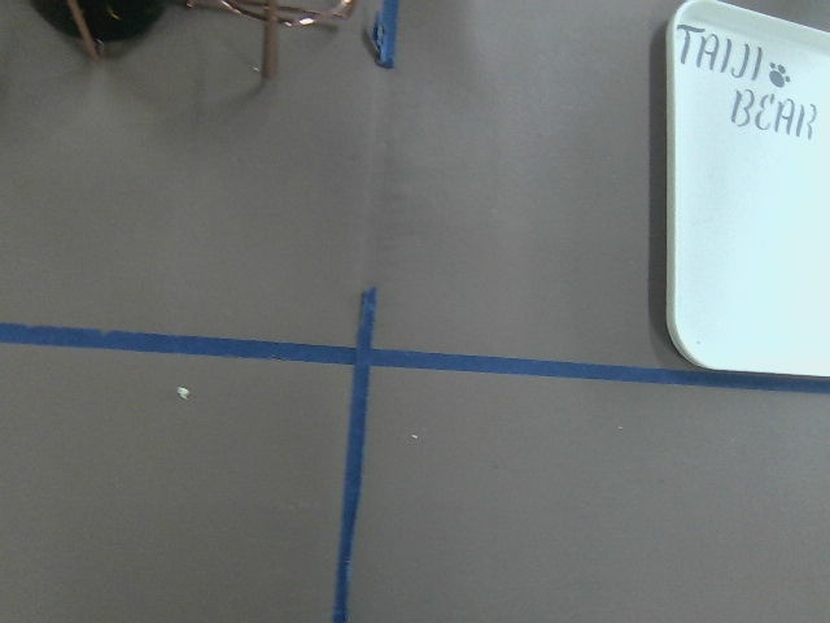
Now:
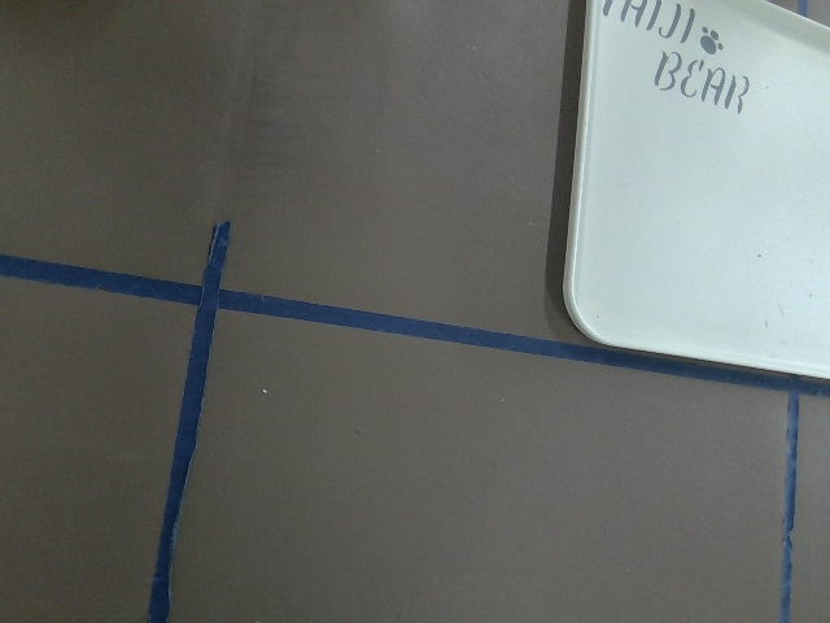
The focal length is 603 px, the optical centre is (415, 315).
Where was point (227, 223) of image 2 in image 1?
[373, 290]
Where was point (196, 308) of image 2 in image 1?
[352, 367]
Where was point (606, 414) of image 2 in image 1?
[713, 433]
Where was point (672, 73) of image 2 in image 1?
[746, 109]
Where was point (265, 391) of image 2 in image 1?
[415, 437]
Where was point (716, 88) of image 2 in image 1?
[787, 119]
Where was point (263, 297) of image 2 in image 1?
[408, 353]
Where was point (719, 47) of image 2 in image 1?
[786, 80]
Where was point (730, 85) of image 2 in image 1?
[800, 114]
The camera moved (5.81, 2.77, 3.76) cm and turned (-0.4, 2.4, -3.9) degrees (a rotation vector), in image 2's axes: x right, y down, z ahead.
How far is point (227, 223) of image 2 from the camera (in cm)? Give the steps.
In image 1: (373, 290)
Lens distortion: small
Without the rotation = (373, 290) rotated by (0.4, -2.4, 3.9) degrees = (349, 282)
Parallax in x = 349 - 227 = 122 px
Pixels from centre = 349 - 415 = -66 px
Depth = (focal length * move right - pixels from centre * move ahead) / parallax = (603 * 5.81 - (-66) * 3.76) / 122 = (3503.43 - (-248.16)) / 122 = 3751.59 / 122 = 30.8 cm
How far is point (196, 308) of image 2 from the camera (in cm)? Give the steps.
In image 1: (352, 367)
Lens distortion: small
Without the rotation = (352, 367) rotated by (0.4, -2.4, 3.9) degrees = (323, 358)
Parallax in x = 323 - 196 = 127 px
Pixels from centre = 323 - 415 = -92 px
Depth = (focal length * move right - pixels from centre * move ahead) / parallax = (603 * 5.81 - (-92) * 3.76) / 127 = (3503.43 - (-345.92)) / 127 = 3849.35 / 127 = 30.3 cm
